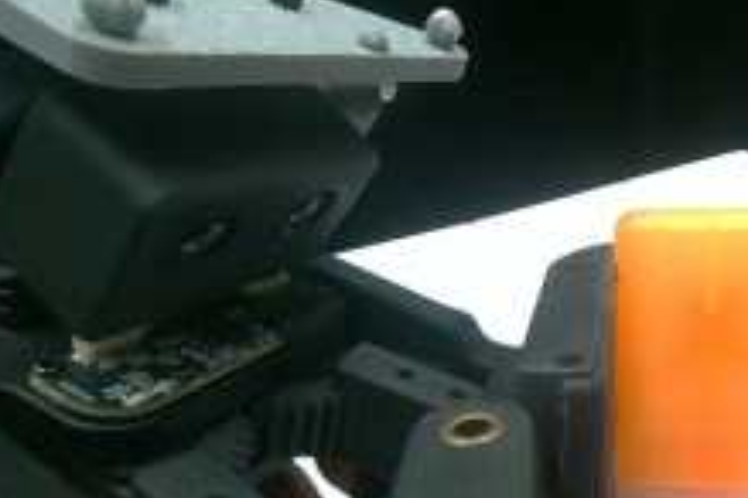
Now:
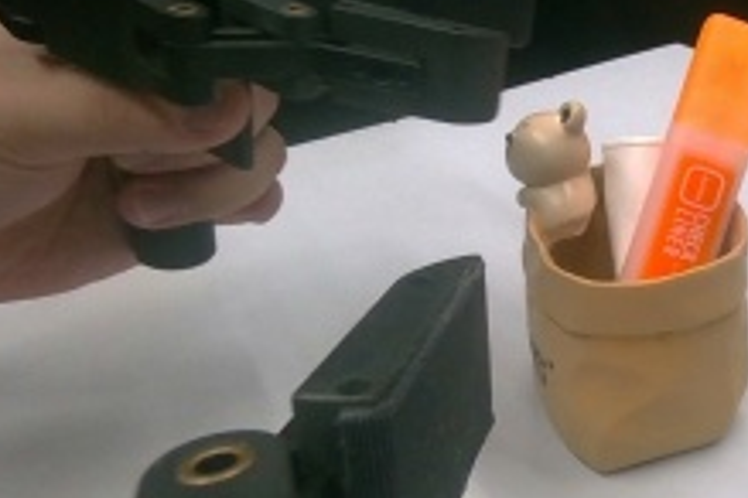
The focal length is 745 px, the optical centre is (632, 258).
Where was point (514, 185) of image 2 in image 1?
hidden
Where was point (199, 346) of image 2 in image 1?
hidden
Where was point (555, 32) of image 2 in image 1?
[602, 130]
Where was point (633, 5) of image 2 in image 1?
[678, 106]
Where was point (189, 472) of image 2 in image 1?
on the gripper
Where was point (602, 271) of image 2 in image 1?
hidden
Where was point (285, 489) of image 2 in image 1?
on the gripper
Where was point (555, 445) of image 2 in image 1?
out of view
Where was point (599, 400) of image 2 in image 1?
out of view
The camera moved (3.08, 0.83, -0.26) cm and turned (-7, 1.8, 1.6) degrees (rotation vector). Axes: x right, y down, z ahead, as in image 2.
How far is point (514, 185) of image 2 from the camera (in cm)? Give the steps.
In image 1: hidden, so can't triangulate
Estimated depth ≈ 41.7 cm
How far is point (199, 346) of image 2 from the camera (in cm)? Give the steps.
In image 1: hidden, so can't triangulate
Estimated depth ≈ 30.2 cm
